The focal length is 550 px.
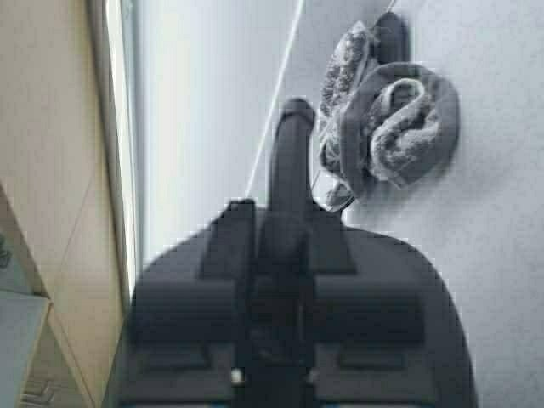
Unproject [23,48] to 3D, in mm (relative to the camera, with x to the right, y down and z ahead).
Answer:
(-227, -123, 462)

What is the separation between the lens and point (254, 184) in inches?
36.35

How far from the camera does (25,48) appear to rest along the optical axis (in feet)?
1.534

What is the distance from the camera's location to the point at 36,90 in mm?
507

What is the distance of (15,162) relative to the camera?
1.615ft

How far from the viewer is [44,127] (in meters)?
0.547

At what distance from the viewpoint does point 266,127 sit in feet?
2.575

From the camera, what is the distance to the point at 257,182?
91.3cm

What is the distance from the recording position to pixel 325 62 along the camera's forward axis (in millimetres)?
666

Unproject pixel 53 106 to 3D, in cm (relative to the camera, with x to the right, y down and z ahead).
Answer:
(-24.3, -8.9, 55.9)

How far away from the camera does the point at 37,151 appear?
21.35 inches
